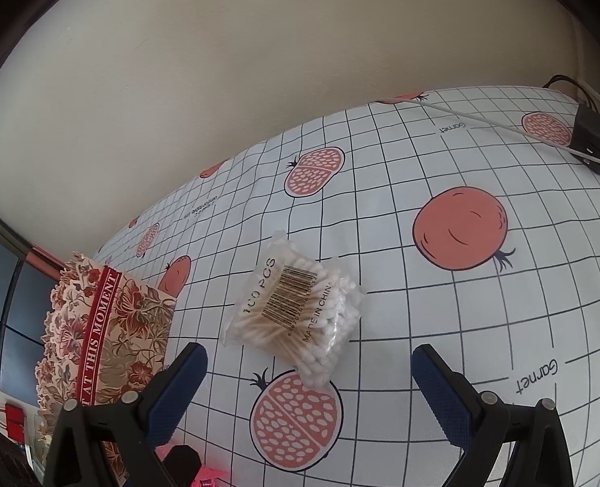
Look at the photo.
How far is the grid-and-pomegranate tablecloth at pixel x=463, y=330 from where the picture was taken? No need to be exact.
approximately 104 millimetres
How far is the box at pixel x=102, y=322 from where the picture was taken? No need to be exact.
approximately 156 millimetres
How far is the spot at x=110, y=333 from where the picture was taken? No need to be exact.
approximately 158 millimetres
